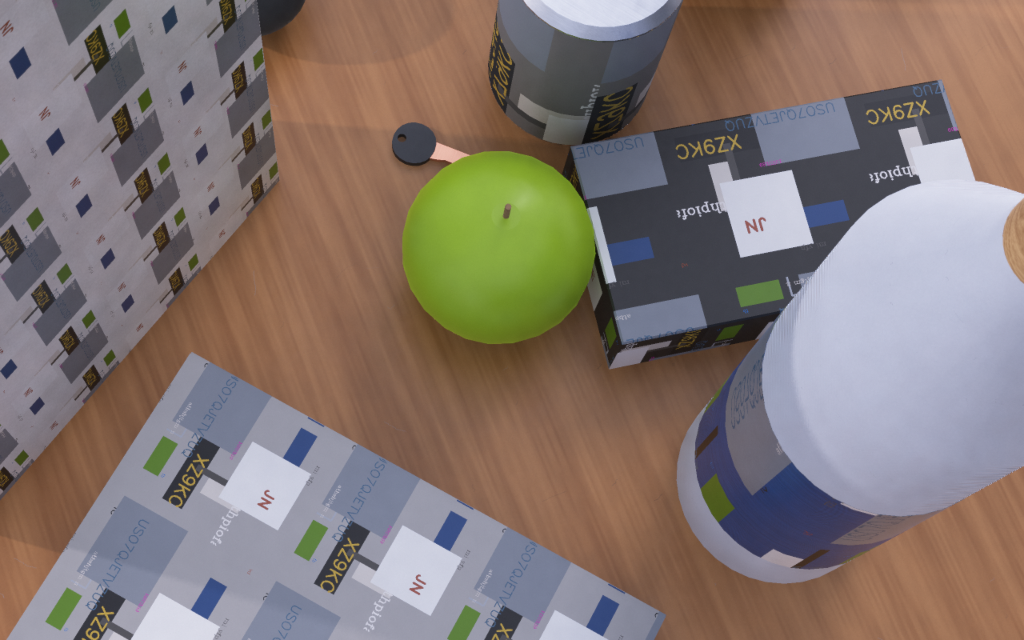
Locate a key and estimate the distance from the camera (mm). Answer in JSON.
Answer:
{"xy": [422, 146], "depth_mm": 722}

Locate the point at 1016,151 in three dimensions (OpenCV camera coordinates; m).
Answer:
(0.234, -0.078, 0.751)

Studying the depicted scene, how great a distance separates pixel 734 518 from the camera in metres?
0.623

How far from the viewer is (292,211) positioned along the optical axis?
0.711 metres

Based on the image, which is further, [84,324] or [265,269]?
[265,269]

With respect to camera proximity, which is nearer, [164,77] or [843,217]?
[164,77]

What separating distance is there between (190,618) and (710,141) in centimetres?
29.3

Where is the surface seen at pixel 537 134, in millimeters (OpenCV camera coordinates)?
(11, -83, 723)

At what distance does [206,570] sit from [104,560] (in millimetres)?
40

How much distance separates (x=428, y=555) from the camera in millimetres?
643

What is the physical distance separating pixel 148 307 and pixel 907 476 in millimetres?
330

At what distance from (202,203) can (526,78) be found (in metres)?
0.146

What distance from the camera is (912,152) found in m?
0.703

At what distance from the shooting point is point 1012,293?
0.415 meters

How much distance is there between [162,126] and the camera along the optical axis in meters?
0.557

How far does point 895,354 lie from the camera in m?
0.448

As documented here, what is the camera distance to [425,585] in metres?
0.639

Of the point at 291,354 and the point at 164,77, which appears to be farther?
the point at 291,354
